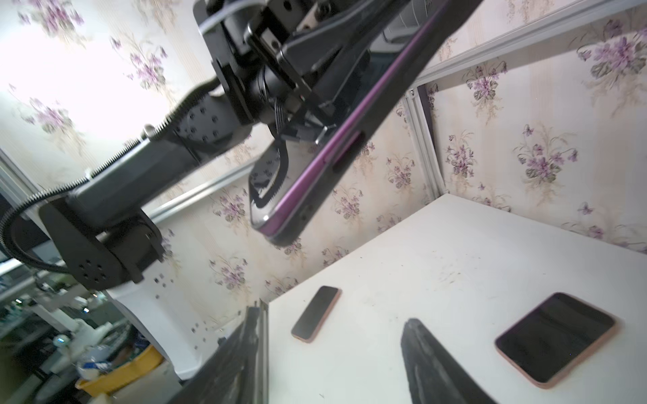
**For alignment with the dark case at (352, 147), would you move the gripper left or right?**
right

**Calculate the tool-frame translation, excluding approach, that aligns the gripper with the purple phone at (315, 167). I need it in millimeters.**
left by 3 mm, then up by 59 mm

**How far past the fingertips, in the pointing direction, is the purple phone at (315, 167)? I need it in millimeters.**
21 mm

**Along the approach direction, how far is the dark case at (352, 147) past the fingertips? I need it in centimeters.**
2.5 cm

